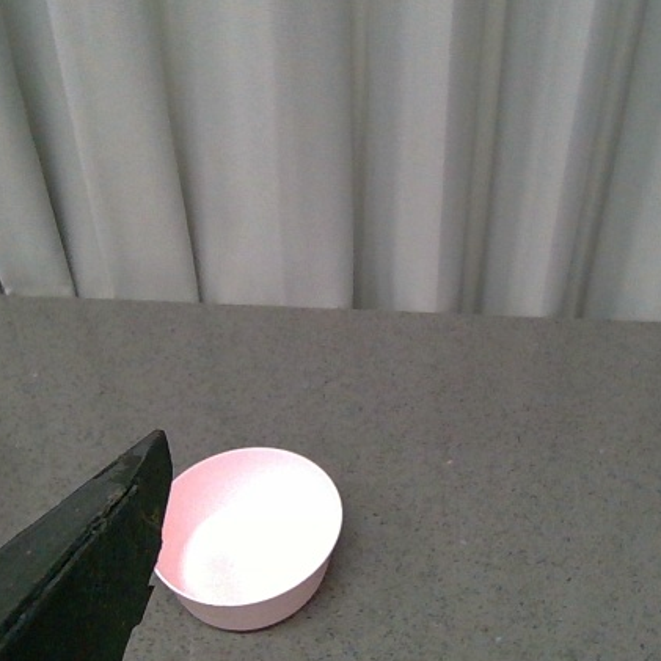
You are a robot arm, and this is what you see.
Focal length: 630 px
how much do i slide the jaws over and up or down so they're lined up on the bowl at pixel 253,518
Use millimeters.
87 to the left / 284 down
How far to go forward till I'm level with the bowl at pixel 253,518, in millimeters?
233
